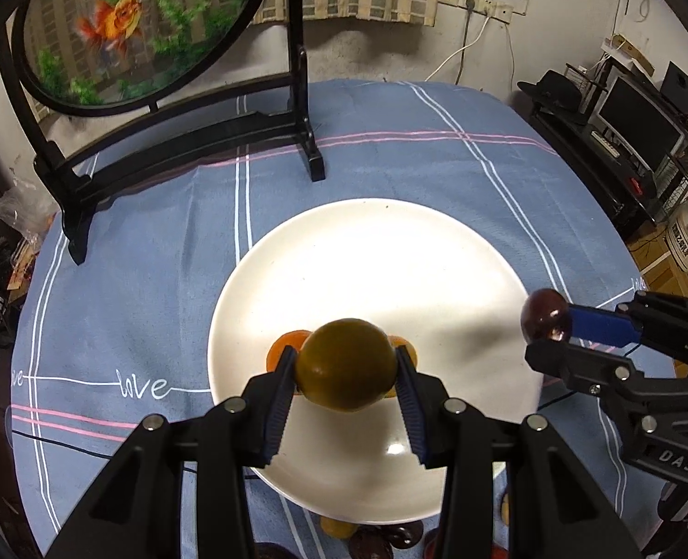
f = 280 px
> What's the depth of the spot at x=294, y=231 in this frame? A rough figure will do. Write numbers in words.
nine inches
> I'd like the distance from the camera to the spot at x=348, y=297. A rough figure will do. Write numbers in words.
nine inches
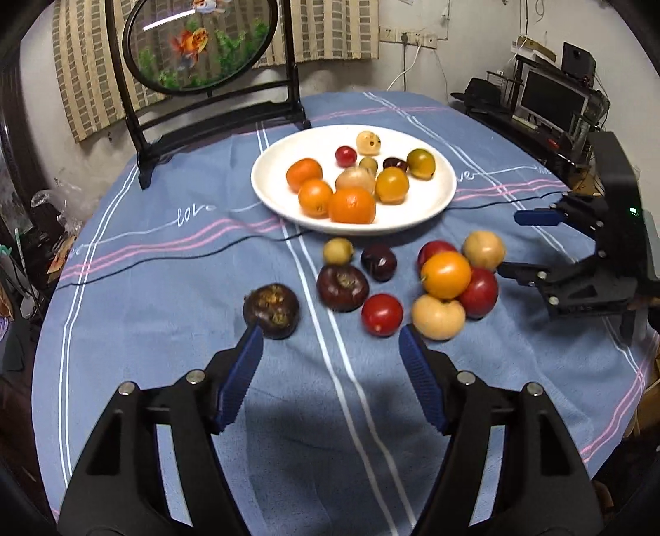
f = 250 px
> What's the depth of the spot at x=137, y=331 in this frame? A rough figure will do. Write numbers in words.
seven inches
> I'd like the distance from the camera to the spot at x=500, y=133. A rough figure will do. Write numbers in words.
thirty-five inches
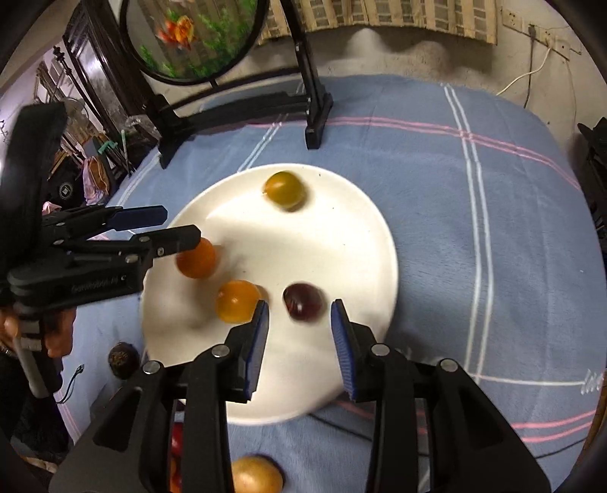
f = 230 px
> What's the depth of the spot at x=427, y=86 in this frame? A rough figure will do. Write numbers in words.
twelve inches
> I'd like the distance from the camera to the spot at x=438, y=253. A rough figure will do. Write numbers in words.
seven inches
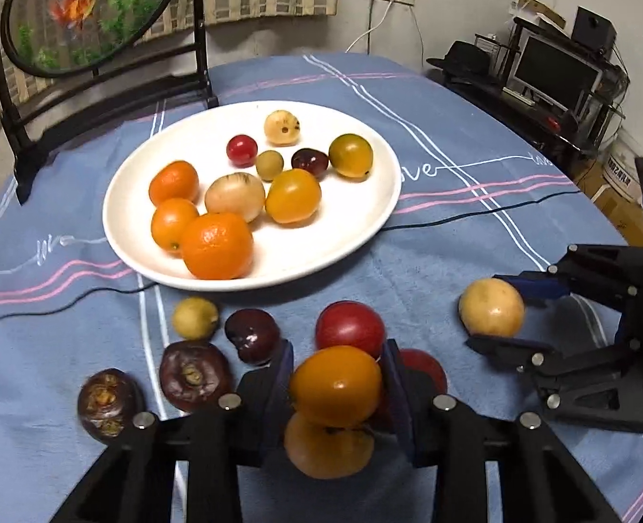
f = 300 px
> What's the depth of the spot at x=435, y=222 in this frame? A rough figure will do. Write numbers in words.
nine inches
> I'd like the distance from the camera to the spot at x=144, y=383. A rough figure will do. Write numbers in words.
six inches
